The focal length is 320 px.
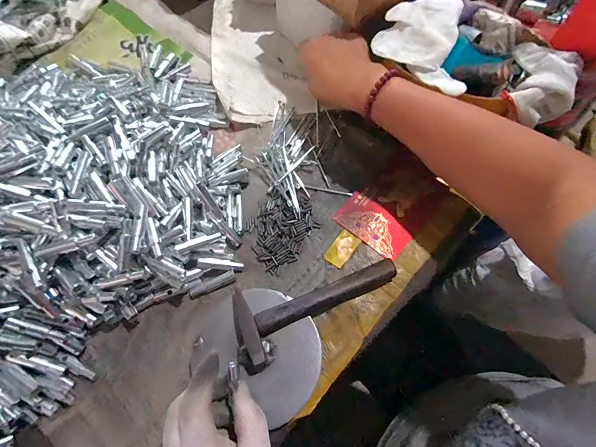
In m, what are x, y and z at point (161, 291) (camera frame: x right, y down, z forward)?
(-0.148, 0.074, 0.345)

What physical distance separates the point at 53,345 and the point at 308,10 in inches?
21.44

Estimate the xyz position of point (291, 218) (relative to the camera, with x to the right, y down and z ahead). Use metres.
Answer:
(-0.008, -0.006, 0.382)

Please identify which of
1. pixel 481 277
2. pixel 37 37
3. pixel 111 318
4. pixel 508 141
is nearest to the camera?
pixel 508 141

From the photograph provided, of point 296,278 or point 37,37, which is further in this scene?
point 37,37

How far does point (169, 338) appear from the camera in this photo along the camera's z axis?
33.7 centimetres

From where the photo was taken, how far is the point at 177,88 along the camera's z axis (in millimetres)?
458

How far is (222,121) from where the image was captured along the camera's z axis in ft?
1.455

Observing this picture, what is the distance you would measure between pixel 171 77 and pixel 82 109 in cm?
13.9

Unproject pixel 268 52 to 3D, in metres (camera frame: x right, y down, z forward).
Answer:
(-0.047, -0.275, 0.507)

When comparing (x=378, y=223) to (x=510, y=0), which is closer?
(x=378, y=223)

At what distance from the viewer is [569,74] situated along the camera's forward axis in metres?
0.330

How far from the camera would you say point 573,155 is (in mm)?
267

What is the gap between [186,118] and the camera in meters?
0.421

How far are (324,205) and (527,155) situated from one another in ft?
0.686

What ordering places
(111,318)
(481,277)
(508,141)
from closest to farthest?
(508,141) → (111,318) → (481,277)

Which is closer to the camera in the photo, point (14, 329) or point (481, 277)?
point (14, 329)

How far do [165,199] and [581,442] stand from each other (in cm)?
40.8

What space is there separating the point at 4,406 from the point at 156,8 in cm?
58.3

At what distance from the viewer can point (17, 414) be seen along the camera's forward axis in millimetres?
292

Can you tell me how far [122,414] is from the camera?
12.20 inches

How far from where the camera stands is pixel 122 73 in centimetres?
47.0

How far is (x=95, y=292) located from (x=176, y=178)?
5.76 inches
